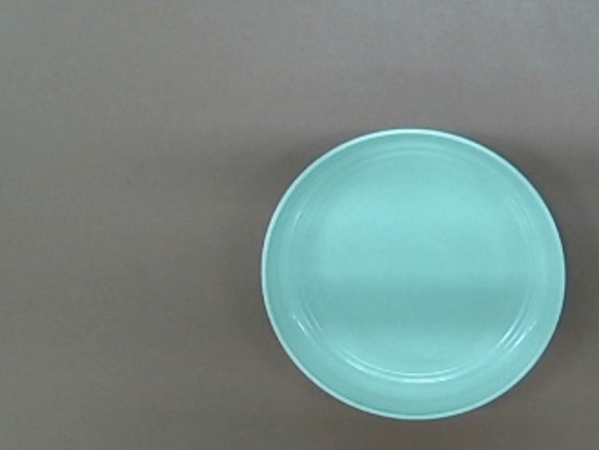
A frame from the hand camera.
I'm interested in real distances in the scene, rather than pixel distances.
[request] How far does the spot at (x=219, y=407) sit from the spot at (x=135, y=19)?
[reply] 27.5cm
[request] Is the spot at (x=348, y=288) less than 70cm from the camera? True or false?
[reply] true
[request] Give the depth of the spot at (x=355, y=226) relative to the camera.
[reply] 47.3cm
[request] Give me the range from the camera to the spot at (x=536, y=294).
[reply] 44.7cm
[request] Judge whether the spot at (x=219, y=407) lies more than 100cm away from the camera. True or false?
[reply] false
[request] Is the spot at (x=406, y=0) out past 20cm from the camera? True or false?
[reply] true
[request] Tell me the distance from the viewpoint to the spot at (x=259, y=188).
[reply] 48.6cm
